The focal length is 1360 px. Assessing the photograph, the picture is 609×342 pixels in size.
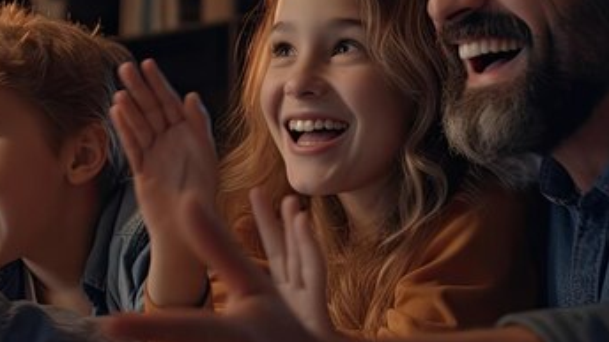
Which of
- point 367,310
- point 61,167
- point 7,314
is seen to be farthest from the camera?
point 61,167

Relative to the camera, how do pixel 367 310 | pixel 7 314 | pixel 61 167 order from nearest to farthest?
pixel 7 314
pixel 367 310
pixel 61 167

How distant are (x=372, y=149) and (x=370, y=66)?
84mm

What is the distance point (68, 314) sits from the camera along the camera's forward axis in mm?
1277

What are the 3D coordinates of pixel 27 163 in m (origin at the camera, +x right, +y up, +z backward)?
(-0.31, 0.01, -1.53)

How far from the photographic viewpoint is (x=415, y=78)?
4.56 feet

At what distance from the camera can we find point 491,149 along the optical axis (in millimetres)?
1218

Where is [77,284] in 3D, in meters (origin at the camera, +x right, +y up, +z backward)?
(-0.26, -0.13, -1.56)

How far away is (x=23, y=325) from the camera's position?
1.14m

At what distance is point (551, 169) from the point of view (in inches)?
48.2

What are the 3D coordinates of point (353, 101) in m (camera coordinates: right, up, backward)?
(0.05, 0.07, -1.37)

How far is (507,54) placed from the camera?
123cm

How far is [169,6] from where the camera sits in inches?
168

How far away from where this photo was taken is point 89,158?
5.29ft

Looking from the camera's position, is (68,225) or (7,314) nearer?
(7,314)

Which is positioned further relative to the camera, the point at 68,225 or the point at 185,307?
the point at 68,225

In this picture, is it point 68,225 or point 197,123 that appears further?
point 68,225

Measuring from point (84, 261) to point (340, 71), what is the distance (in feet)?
1.32

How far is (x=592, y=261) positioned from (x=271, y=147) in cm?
49

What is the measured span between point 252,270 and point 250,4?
3451 mm

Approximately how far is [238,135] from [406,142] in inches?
17.5

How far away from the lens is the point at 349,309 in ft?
4.46

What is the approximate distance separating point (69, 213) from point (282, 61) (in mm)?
335
